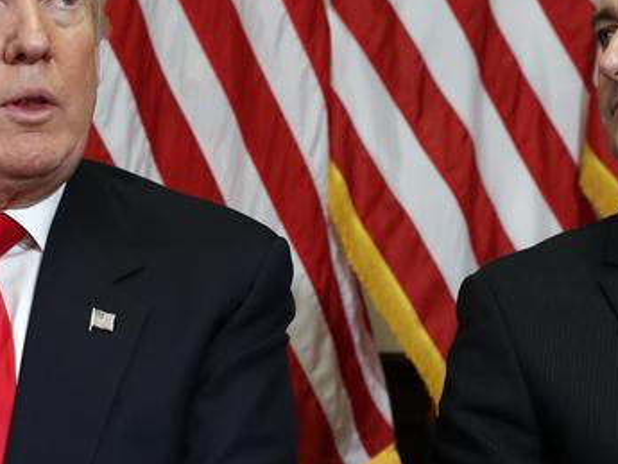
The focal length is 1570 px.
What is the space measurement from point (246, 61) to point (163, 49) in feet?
0.59

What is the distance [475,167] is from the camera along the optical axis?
3356 mm

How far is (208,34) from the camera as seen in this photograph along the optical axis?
11.0 feet

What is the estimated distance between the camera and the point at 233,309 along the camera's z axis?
2.25 metres

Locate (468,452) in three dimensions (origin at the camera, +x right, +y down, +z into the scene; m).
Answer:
(0.24, 0.33, 2.35)

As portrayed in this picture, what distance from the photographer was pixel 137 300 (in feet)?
7.26

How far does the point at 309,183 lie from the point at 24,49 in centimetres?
124

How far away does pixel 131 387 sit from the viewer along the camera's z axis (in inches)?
85.0

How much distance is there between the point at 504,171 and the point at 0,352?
4.94 ft

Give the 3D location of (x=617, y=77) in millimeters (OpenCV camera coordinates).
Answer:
(487, -243, 2470)

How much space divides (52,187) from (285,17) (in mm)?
1192

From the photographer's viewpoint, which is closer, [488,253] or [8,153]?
[8,153]

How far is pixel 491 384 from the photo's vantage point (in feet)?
7.73

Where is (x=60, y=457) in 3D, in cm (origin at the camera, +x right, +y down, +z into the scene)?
(-33, 30, 209)

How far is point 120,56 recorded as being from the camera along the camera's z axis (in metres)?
3.35

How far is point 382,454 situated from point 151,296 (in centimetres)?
124

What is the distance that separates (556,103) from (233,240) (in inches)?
49.0

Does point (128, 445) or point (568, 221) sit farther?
point (568, 221)

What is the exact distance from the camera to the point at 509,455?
2.32 m

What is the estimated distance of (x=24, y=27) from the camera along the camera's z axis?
2.16 meters

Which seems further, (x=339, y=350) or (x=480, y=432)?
(x=339, y=350)
